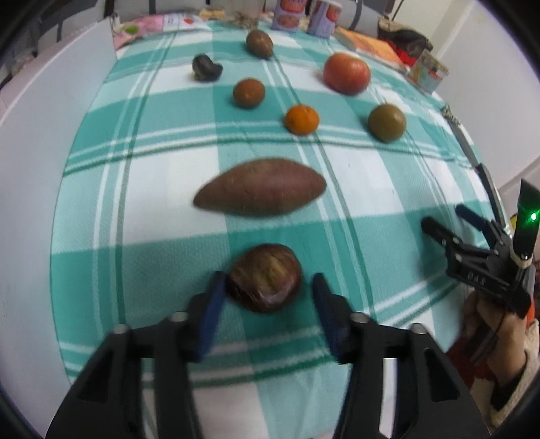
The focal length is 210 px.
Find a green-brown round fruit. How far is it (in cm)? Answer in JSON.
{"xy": [386, 123], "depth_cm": 18.6}
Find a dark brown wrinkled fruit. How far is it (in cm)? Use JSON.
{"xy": [265, 276], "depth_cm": 10.9}
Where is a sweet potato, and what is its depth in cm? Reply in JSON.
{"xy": [260, 187], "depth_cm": 12.1}
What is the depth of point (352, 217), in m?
0.160
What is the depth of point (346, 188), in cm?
17.0
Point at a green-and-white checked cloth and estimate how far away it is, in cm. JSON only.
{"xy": [162, 236], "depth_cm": 12.8}
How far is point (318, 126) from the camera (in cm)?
19.5
